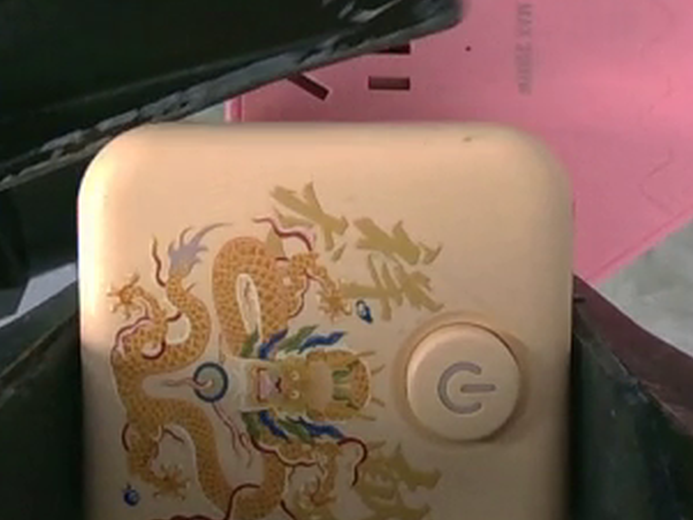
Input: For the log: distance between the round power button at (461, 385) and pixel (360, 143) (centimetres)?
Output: 2.9 cm
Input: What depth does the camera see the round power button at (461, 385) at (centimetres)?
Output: 10.1 cm
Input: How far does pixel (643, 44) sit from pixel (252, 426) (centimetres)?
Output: 9.6 cm
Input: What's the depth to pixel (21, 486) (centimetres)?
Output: 9.7 cm
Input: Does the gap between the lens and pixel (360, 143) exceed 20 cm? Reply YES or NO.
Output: NO
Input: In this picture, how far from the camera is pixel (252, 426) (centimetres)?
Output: 10.4 cm
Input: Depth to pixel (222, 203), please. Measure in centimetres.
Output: 10.2 cm
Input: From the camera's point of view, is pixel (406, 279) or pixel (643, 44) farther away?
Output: pixel (643, 44)
